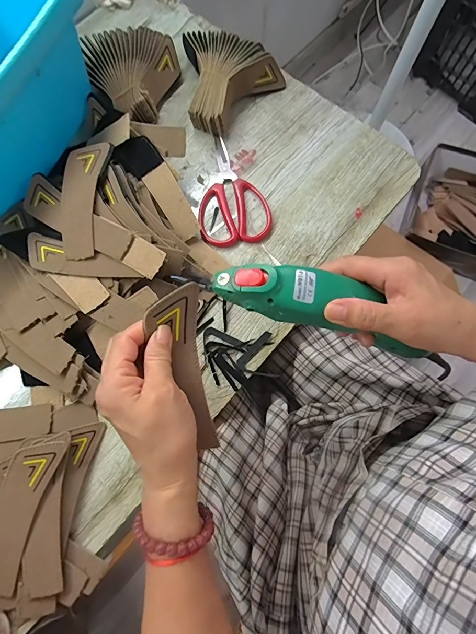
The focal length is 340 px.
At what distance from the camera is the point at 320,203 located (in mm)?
489

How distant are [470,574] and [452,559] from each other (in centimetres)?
1.4

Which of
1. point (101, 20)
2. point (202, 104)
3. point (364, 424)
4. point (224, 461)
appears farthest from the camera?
point (101, 20)

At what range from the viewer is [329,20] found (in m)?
1.306

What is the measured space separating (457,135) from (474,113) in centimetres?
7.8

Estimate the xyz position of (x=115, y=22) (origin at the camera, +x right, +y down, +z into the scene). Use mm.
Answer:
(-216, -519, 602)

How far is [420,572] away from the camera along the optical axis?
180mm

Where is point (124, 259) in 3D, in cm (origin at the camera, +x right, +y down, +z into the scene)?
(-13.1, -6.6, 39.7)

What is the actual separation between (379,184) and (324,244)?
0.127 meters

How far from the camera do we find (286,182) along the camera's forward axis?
0.497m

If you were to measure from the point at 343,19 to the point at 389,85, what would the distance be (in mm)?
605

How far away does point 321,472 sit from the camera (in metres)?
0.385

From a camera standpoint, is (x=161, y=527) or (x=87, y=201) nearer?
(x=161, y=527)

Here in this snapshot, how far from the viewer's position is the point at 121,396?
0.765 feet

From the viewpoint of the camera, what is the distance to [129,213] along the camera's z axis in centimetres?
41.8

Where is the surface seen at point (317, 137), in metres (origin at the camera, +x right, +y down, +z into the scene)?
(0.122, -0.274, 0.521)

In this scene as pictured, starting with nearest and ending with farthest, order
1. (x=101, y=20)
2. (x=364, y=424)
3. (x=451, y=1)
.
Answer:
(x=364, y=424) → (x=101, y=20) → (x=451, y=1)

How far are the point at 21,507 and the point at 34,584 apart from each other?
7.9 cm

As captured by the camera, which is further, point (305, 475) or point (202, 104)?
point (202, 104)

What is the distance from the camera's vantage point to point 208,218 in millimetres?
480

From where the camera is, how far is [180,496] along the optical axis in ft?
0.775

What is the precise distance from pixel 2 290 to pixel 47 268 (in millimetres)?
76
